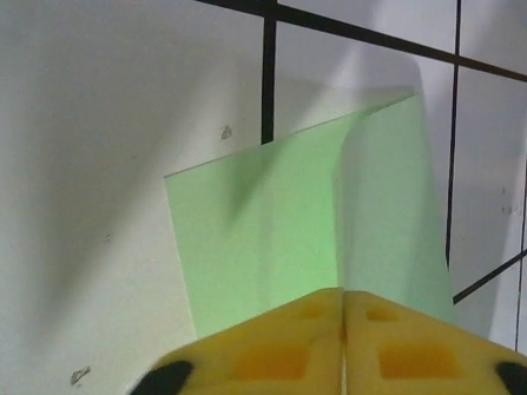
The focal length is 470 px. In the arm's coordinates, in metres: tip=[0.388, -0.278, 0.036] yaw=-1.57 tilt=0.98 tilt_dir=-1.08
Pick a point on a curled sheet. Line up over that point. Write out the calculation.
Curled sheet: pixel (330, 205)
Spot straight below the gripper: (257, 285)
Error right in the picture ≈ 0.026 m
Error up in the picture ≈ 0.015 m
Picture right, in the arm's axes = (cos(yaw), sin(yaw)) = (cos(-1.57), sin(-1.57)) = (0.001, -1.000)
Picture up, in the arm's axes = (-sin(yaw), cos(yaw)) = (1.000, 0.001)
Move = error right * picture right + error up * picture up = 0.026 * (0.001, -1.000) + 0.015 * (1.000, 0.001) = (0.015, -0.026) m
New position = tip + move = (0.388, -0.278) + (0.015, -0.026) = (0.403, -0.304) m
Distance to move = sqrt(0.015^2 + (-0.026)^2) = 0.030 m
Lined up already (within 0.02 m)? 0.030 >= 0.02, so no
